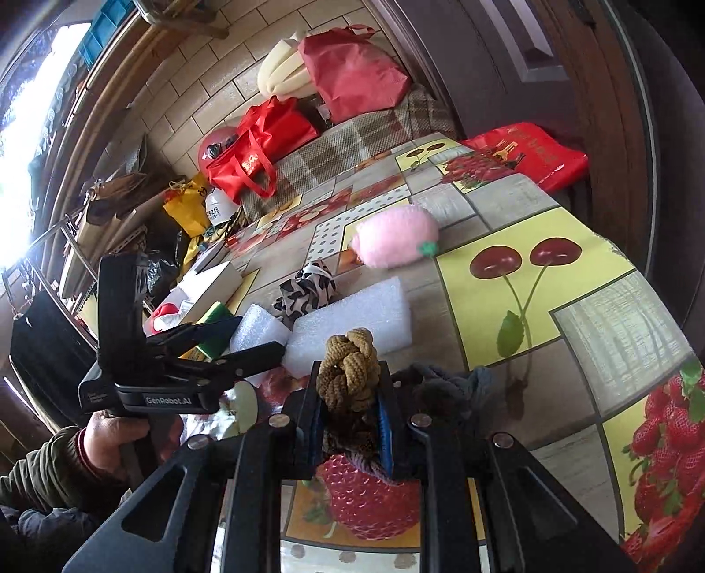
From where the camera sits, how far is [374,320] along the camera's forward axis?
164 millimetres

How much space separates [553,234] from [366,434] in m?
0.192

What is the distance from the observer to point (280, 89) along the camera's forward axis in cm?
68.4

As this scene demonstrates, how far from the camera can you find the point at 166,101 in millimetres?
856

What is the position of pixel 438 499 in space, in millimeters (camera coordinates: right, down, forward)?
(20, 44, 45)

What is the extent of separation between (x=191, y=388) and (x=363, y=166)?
0.616 metres

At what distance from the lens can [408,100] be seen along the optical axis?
1.878 feet

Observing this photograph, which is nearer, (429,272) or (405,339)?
(405,339)

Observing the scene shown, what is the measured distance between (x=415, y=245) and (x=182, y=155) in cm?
142.6

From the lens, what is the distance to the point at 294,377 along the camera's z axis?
0.195 m

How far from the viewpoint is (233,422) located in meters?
0.191

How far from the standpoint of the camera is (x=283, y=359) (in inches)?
7.36

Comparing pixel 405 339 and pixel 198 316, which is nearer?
pixel 405 339

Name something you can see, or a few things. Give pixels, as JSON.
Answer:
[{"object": "tan knotted rope ball", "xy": [350, 375]}]

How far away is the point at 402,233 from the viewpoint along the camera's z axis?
21.1 cm

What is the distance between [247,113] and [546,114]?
908 millimetres

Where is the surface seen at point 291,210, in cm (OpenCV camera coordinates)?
(-14.4, -22.0, 64.6)

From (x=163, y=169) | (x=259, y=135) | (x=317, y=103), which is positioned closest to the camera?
(x=259, y=135)
